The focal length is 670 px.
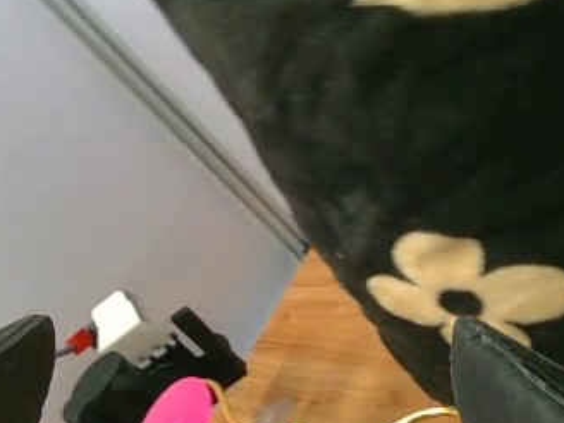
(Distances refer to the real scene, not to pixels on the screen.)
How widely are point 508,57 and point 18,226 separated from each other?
2.258 ft

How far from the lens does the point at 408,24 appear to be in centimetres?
27.1

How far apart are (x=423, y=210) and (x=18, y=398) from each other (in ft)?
0.802

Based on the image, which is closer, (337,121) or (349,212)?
(337,121)

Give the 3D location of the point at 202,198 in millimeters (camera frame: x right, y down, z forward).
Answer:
(-117, -18, 980)

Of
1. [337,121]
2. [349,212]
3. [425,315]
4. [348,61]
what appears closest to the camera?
[348,61]

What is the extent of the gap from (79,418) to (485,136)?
0.392m

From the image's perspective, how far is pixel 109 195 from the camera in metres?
0.893

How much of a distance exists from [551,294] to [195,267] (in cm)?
67.6

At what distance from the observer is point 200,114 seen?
0.941 meters

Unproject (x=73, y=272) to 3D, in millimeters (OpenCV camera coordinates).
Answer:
(-268, 79, 855)

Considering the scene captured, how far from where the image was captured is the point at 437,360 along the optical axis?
0.426 metres

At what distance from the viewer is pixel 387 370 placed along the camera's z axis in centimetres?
73.4

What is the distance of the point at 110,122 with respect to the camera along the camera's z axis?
2.958 ft

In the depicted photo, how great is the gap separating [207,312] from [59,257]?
0.234 m

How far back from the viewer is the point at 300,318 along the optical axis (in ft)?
2.996

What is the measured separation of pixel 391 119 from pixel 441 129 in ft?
0.074

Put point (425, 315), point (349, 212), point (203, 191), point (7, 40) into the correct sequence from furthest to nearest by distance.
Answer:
point (203, 191) → point (7, 40) → point (425, 315) → point (349, 212)

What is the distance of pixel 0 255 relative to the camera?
801 mm

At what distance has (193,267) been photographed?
3.162 ft

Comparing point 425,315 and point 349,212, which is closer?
point 349,212

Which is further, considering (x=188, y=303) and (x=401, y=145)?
(x=188, y=303)

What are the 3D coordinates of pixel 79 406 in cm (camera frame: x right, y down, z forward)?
(-16.4, 15.8, 53.2)
